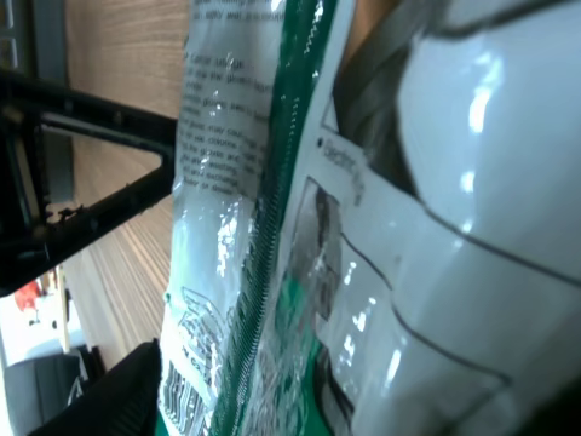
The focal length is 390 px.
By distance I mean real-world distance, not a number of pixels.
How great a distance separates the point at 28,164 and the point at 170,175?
1.67 inches

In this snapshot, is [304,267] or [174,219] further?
[174,219]

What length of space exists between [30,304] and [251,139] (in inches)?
95.45

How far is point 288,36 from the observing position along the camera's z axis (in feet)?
0.286

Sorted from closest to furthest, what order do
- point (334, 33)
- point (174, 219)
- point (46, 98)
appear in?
point (334, 33) → point (46, 98) → point (174, 219)

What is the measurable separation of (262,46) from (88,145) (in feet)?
0.970

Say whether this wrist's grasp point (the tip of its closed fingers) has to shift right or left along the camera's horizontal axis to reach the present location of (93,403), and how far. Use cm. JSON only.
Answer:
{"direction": "left", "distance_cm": 2.3}

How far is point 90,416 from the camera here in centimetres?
5.8

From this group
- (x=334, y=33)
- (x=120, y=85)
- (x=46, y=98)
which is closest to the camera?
(x=334, y=33)

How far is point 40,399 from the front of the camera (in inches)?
84.95

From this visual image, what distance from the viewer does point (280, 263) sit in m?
0.100

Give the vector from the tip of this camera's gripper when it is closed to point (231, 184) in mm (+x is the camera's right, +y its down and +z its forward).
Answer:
(-7, -44, 14)

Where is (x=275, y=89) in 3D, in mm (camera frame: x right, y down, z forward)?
(-4, -30, 93)

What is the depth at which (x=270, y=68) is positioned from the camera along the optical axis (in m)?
0.093

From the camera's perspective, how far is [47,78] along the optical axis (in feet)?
1.194

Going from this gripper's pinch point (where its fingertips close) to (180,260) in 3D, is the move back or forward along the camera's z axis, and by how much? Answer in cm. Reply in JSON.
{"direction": "forward", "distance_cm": 3.4}

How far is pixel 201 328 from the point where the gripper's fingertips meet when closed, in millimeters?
38

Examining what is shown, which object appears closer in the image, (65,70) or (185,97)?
(185,97)

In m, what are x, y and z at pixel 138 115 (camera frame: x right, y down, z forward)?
(-0.049, -0.033, 0.123)

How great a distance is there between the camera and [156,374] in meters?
0.090

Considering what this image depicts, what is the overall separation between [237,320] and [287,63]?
0.071 m

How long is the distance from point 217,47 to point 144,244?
0.156 meters

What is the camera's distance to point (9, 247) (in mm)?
98

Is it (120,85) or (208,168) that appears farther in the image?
(120,85)

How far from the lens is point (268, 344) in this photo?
0.351ft

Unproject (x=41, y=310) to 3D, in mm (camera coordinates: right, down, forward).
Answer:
(-1370, 511, 2030)

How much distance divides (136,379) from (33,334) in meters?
2.691
